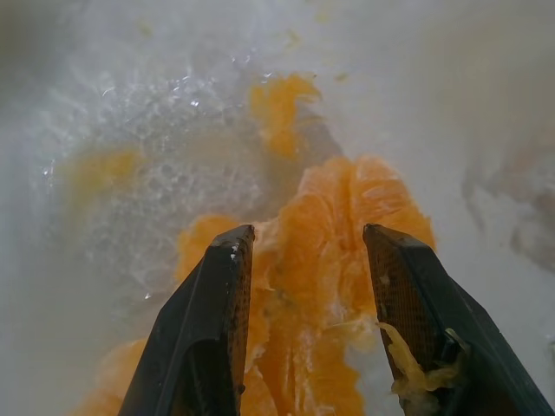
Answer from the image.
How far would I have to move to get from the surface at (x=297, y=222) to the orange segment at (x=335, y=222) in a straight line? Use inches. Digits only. 0.5
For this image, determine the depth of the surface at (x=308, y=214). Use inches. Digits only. 4.7
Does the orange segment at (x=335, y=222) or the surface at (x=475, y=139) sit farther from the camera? surface at (x=475, y=139)
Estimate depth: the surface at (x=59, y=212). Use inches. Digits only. 5.6
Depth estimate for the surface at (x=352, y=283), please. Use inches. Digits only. 4.3
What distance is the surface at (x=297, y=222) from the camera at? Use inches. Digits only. 4.7
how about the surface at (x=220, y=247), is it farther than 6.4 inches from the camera No
